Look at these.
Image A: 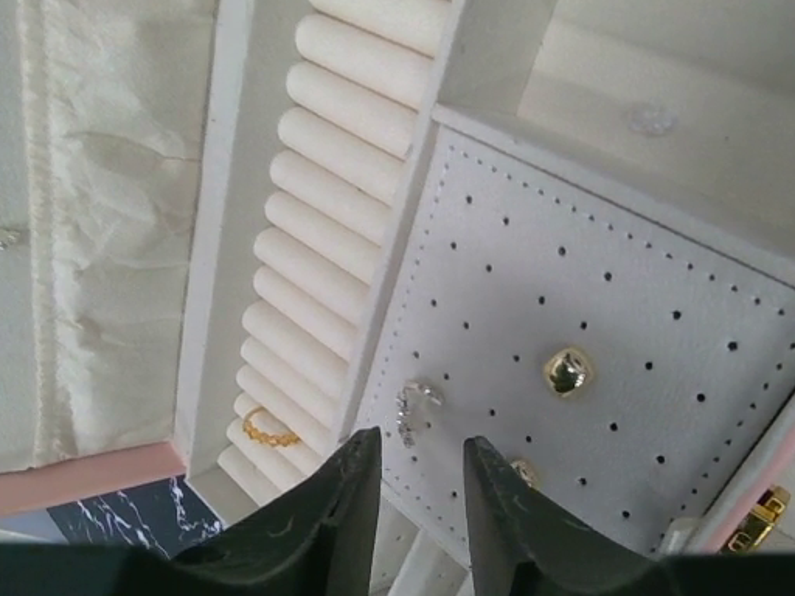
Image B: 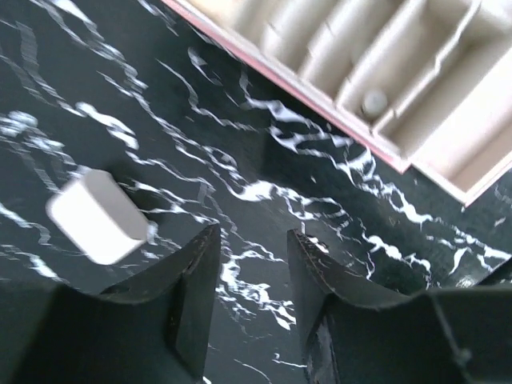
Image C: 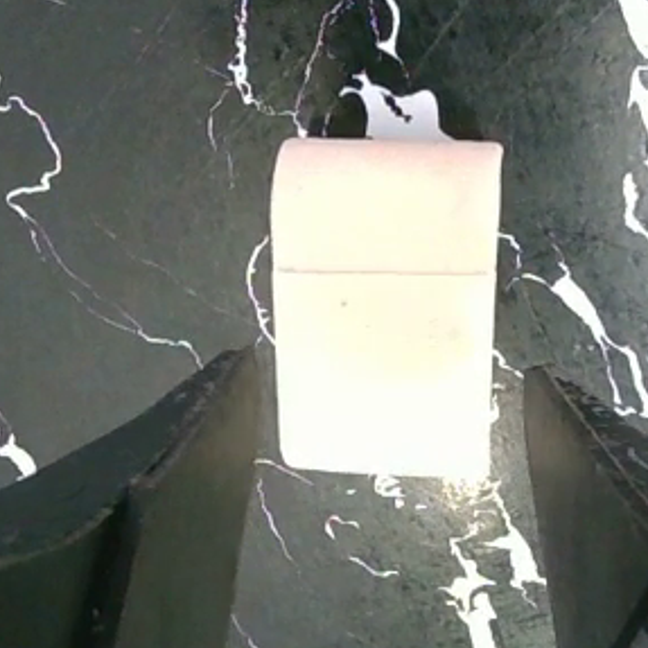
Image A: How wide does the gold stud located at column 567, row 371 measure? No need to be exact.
1 cm
